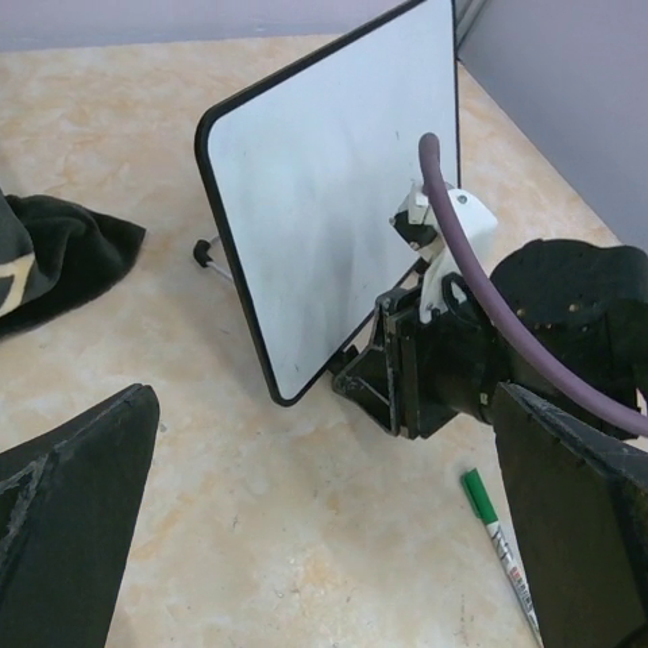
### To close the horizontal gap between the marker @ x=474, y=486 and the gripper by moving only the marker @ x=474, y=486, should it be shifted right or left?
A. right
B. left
B

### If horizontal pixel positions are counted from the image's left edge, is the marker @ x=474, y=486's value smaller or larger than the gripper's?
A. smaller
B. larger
B

